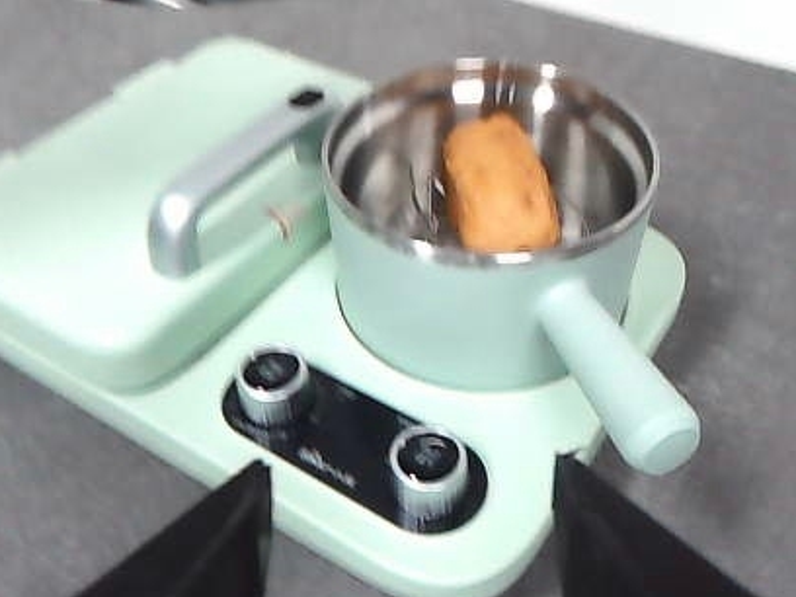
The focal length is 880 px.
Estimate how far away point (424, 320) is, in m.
0.385
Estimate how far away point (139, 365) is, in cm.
40.2
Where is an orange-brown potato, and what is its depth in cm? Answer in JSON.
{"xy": [500, 199], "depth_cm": 39.5}
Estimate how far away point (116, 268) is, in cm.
42.4
